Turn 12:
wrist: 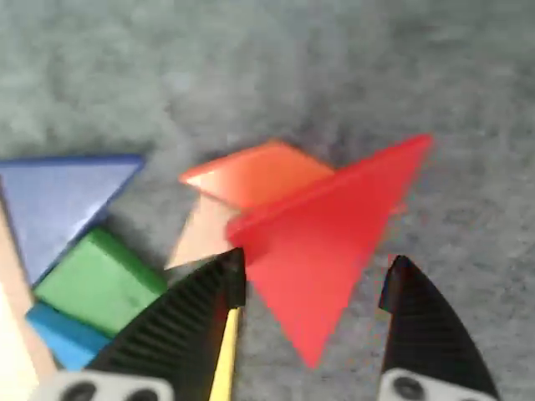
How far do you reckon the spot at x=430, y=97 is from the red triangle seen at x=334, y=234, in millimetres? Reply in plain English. Roughly 53 mm.
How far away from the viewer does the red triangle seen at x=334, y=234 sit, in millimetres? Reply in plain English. That's 129 mm.
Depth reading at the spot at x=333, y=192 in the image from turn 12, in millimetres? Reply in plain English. The camera is 122 mm from the spot at x=333, y=192 in the image from turn 12.
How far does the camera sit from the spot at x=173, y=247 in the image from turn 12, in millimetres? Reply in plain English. 143 mm, roughly.
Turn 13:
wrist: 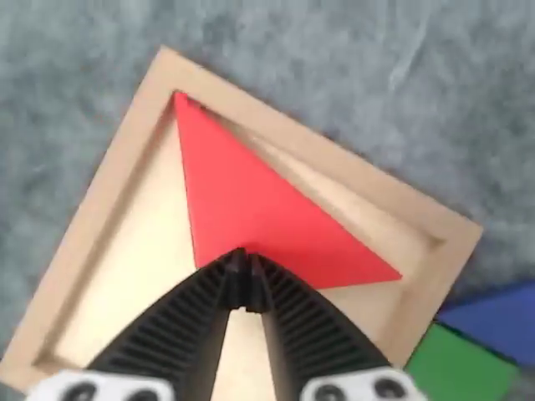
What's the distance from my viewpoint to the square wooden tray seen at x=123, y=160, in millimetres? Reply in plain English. I'd say 123 mm.
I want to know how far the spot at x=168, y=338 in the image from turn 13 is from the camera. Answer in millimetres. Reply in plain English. It's about 87 mm away.
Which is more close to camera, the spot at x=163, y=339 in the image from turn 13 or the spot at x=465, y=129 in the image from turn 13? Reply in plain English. the spot at x=163, y=339 in the image from turn 13
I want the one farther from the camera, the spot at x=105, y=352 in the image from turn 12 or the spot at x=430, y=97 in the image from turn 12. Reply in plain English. The spot at x=430, y=97 in the image from turn 12 is the farther one.
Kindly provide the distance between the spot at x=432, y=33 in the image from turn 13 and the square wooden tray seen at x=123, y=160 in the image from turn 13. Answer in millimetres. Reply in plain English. ~111 mm
